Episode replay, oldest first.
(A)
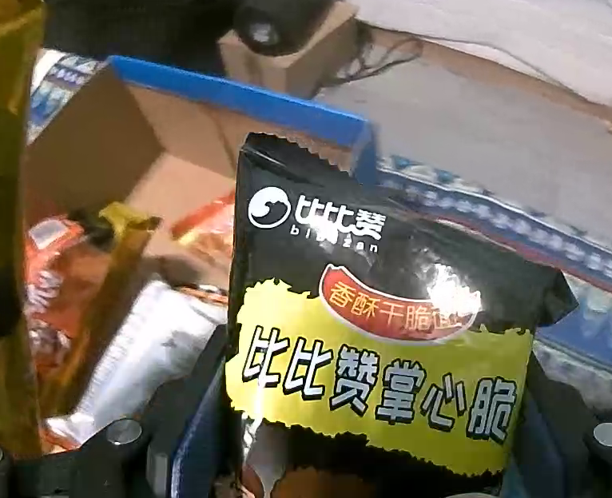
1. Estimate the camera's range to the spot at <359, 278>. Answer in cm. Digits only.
10.0
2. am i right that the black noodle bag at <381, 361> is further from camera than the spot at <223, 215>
No.
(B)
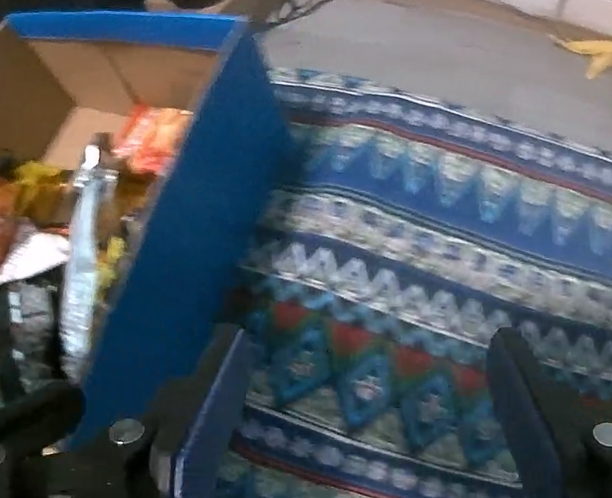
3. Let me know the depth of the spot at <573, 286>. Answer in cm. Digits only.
26.1
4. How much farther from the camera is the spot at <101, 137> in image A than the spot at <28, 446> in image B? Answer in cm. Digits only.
25.3
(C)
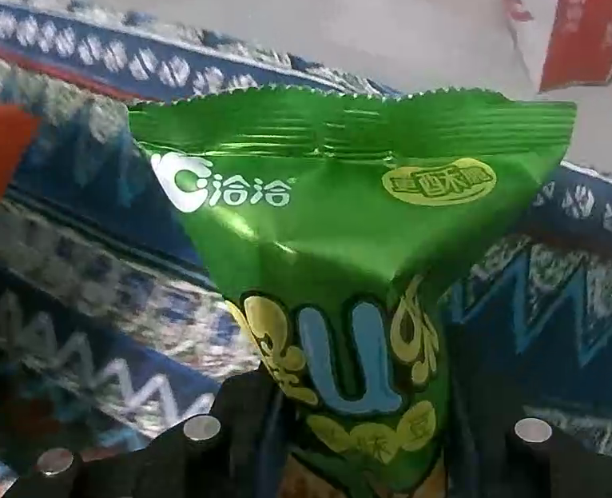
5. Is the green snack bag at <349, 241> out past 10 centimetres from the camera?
No.
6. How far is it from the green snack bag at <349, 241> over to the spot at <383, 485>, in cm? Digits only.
5.1
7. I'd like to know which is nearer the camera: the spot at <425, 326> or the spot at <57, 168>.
spot at <425, 326>
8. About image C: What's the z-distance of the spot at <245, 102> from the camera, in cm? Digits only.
7.7
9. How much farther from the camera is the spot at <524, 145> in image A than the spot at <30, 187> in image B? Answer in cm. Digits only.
47.9
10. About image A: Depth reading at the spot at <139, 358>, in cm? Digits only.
28.2
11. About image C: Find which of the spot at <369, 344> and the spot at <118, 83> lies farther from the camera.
spot at <118, 83>
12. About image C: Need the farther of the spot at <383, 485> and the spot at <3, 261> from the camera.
spot at <3, 261>
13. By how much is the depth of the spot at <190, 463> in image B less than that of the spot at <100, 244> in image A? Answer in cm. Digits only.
20.1
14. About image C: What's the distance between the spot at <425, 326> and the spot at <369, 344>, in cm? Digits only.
1.2
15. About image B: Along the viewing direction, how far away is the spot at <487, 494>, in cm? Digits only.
23.2
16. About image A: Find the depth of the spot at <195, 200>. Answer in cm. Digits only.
39.4
